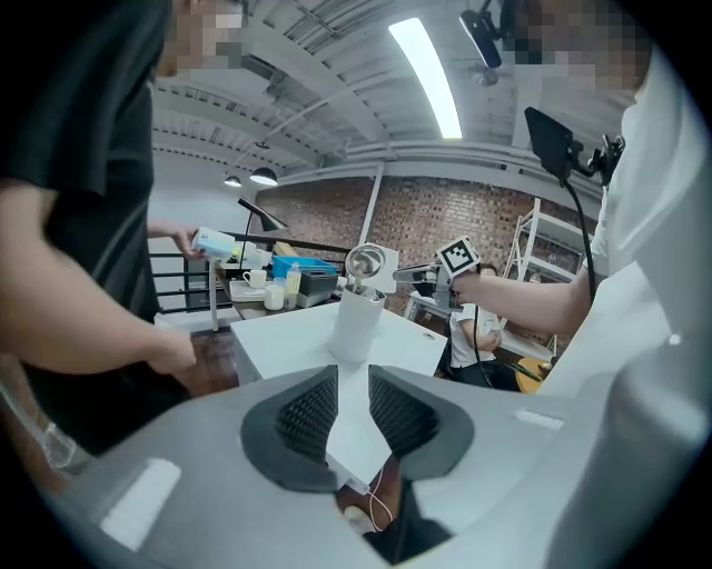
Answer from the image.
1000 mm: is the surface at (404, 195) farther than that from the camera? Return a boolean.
true
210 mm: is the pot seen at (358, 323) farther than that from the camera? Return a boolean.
true
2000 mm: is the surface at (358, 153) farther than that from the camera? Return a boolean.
true
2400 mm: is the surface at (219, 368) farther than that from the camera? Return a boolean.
false
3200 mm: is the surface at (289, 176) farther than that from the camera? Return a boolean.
true
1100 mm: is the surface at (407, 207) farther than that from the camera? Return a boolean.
true
